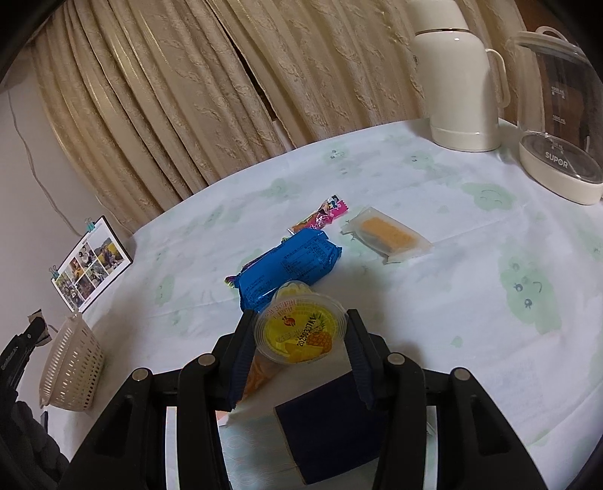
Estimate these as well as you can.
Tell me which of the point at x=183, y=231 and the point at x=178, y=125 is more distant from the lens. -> the point at x=178, y=125
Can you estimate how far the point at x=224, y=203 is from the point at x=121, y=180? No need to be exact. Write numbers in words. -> nine hundred twenty millimetres
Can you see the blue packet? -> yes
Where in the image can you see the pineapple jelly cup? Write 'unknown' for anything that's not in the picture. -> x=300, y=332
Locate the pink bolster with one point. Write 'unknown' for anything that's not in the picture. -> unknown
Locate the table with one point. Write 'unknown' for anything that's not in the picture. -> x=433, y=302
